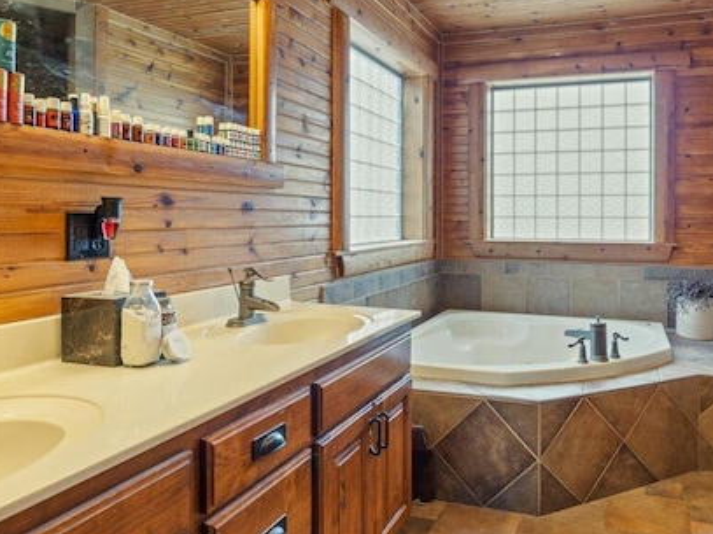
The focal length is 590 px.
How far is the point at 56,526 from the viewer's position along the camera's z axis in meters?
0.91

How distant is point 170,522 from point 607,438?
6.47 feet

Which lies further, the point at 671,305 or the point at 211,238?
the point at 671,305

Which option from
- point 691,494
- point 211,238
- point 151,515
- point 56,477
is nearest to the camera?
point 56,477

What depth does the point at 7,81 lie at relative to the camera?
4.36ft

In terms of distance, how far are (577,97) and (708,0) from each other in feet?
3.15

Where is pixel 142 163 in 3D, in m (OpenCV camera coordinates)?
(-0.56, -0.28, 1.67)

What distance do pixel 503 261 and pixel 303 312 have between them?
217 cm

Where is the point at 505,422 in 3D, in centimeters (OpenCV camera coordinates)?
(62, 65, 242)

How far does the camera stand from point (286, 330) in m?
2.12

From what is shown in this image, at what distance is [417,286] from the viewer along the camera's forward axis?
375 centimetres

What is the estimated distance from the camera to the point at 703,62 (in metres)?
3.38

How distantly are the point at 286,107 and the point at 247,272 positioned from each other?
2.36 feet

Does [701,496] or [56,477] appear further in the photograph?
[701,496]

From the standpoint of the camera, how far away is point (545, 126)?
12.9ft

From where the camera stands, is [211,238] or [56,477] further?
[211,238]

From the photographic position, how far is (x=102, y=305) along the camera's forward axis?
4.85 feet

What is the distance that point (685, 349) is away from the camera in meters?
3.04

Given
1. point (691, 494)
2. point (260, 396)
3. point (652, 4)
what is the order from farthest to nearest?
point (652, 4) > point (691, 494) > point (260, 396)

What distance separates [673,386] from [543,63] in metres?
2.28

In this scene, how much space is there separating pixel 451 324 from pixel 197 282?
2149mm

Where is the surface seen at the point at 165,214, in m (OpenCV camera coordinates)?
(-0.57, -0.16, 1.88)

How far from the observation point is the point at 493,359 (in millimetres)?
3673
